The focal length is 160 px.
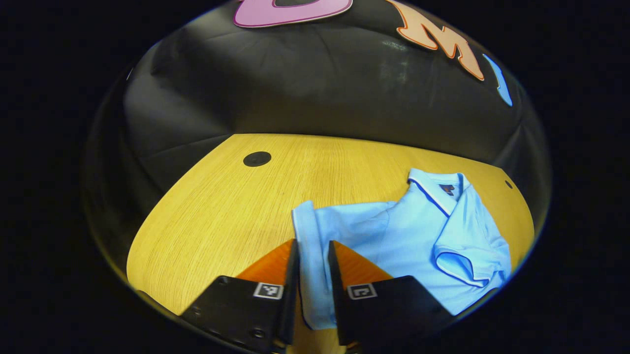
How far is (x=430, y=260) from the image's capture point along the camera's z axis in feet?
0.386

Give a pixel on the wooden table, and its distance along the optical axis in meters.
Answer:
[221, 216], 0.158 meters

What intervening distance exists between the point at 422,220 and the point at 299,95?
0.326 m

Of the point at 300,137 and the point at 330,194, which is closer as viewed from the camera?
the point at 330,194

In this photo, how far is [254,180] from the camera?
0.210 metres

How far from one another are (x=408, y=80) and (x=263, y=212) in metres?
0.385

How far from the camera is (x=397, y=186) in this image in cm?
21.4

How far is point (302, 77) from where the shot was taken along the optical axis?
0.814 feet

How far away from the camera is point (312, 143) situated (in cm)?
30.4

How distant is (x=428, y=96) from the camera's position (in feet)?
0.769

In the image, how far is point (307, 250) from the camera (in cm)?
12.6

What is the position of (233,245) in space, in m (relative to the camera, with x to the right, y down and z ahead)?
(-0.082, 0.073, 0.131)

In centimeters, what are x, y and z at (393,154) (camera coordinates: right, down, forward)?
(16.1, -6.2, 29.0)

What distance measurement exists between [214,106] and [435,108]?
20.85 inches

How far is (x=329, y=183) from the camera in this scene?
0.688 feet

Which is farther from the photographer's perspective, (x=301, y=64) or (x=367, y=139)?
(x=367, y=139)

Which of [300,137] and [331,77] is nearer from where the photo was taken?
[331,77]

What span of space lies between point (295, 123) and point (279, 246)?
287mm
